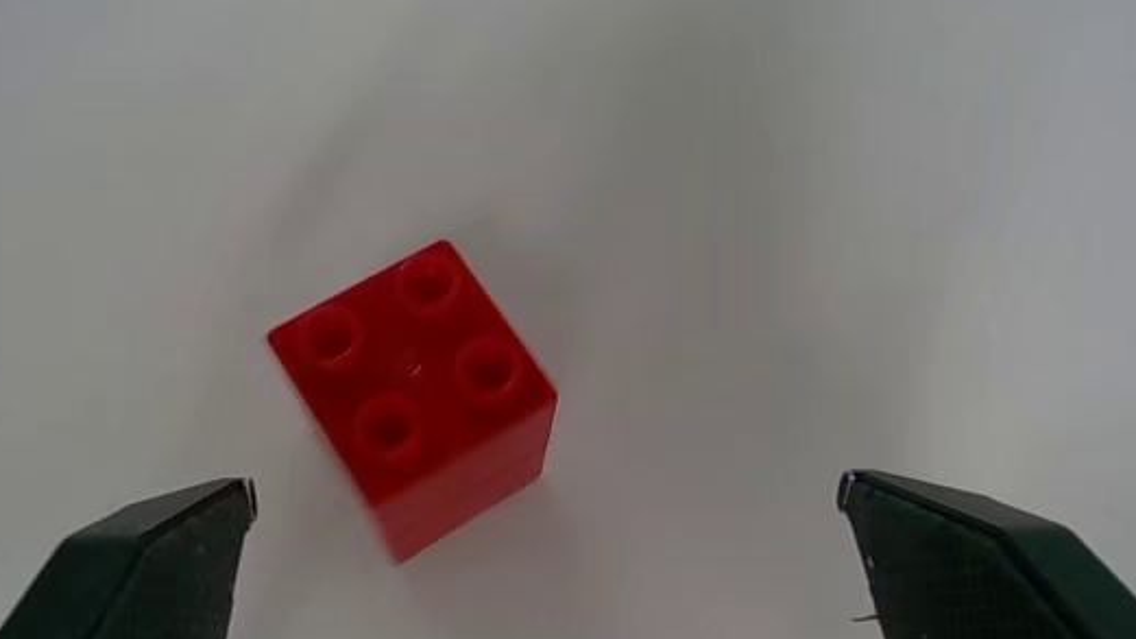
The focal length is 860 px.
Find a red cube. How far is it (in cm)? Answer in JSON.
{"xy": [430, 402], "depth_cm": 11.9}
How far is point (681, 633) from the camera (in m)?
0.139
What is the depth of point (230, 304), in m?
0.164
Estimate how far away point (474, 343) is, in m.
0.120
